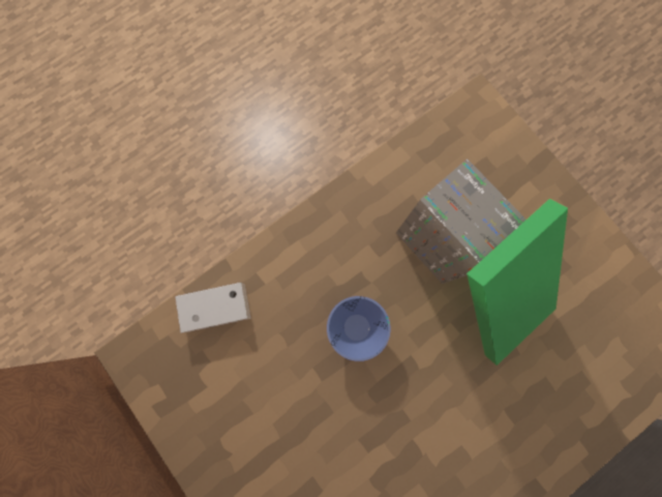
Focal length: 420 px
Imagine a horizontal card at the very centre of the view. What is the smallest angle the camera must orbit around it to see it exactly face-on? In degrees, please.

~10 deg

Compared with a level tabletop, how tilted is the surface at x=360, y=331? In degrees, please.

~1 deg

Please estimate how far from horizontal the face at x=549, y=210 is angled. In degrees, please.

~33 deg

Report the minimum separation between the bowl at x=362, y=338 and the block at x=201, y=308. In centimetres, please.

~10.9 centimetres

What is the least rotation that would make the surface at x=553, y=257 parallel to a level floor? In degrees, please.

~57 deg

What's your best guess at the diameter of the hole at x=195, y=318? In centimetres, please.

~1.0 centimetres

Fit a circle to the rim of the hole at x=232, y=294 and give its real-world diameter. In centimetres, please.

~1.1 centimetres

